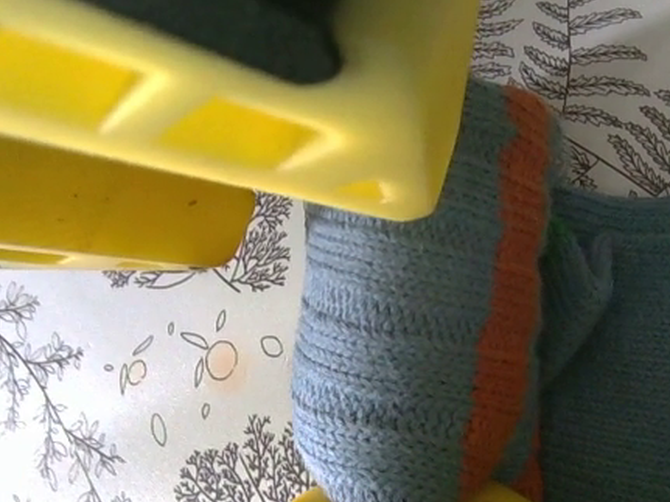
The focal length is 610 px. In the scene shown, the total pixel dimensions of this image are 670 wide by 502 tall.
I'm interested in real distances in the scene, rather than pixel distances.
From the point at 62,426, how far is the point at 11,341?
33mm

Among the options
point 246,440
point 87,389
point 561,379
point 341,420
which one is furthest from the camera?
point 87,389

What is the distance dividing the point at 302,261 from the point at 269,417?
33 millimetres

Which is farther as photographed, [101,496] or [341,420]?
[101,496]

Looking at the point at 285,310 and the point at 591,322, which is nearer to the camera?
the point at 591,322

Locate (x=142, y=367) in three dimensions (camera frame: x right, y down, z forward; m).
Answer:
(-0.044, 0.027, 0.143)

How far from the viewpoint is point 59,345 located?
0.159 meters

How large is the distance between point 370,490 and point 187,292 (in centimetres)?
8.2

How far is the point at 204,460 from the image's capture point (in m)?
0.127

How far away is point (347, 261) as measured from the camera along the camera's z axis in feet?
0.253

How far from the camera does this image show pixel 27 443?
154mm

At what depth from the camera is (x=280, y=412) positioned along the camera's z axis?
0.399ft

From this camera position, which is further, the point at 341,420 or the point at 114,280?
the point at 114,280

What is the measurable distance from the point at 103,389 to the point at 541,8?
0.128 meters

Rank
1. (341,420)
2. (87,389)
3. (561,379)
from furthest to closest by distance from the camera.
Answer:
(87,389) → (561,379) → (341,420)

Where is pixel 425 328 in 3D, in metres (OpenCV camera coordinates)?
(0.011, 0.010, 0.074)

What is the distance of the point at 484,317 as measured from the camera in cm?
7.6

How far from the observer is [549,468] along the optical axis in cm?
9.5

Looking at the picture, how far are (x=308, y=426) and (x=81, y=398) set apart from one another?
0.092 meters

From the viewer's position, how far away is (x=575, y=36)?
0.116 m

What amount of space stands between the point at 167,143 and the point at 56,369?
0.131m

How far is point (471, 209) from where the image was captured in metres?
0.077

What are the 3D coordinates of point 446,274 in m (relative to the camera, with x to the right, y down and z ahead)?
(0.014, 0.003, 0.075)
